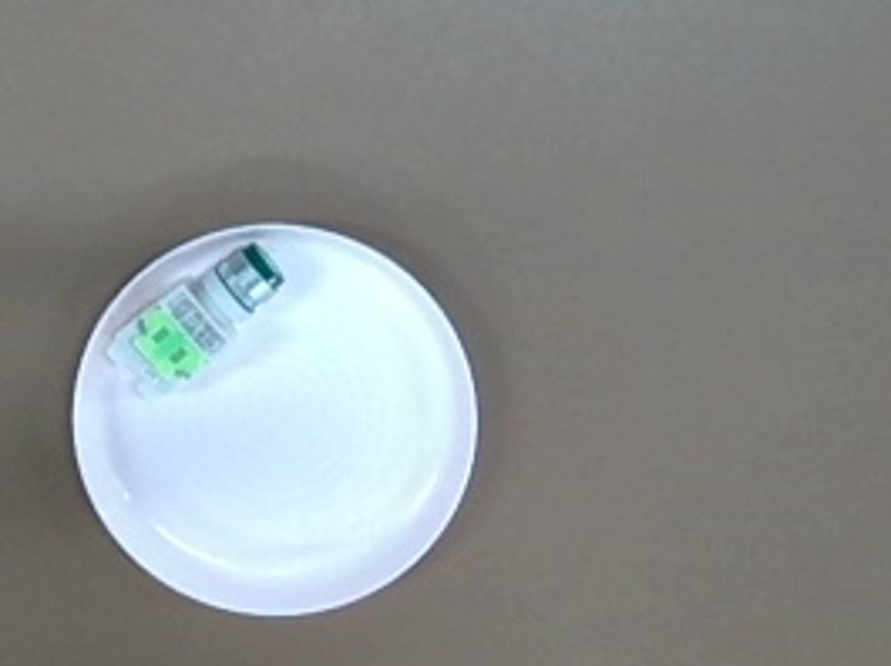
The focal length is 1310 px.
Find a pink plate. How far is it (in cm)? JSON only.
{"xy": [324, 475], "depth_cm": 61.3}
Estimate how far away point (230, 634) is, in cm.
63.1
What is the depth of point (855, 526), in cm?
62.0
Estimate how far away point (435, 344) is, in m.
0.597
